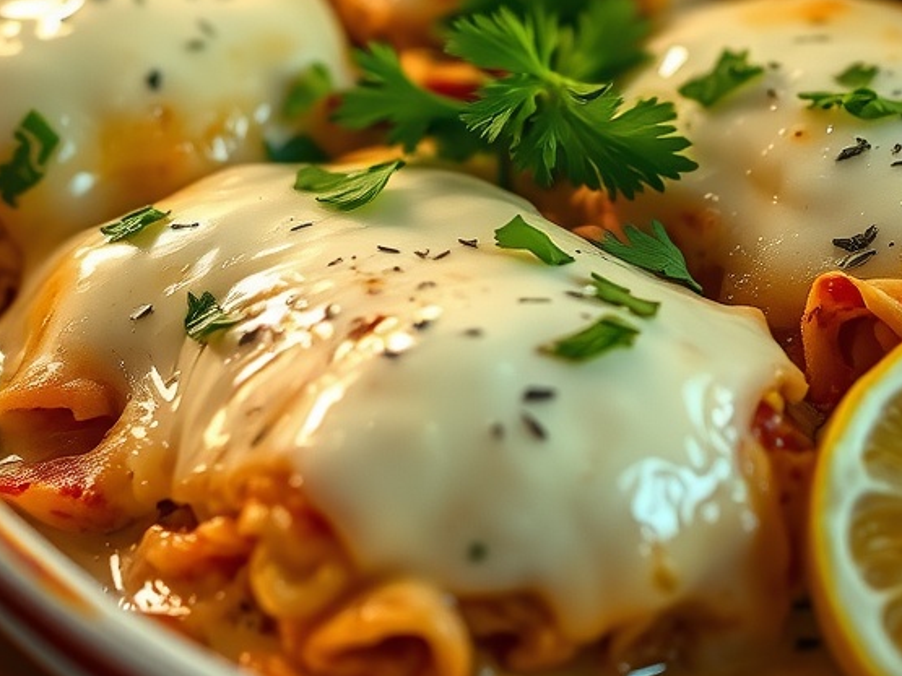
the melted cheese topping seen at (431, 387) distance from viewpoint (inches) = 16.3
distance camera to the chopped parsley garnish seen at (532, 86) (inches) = 18.4
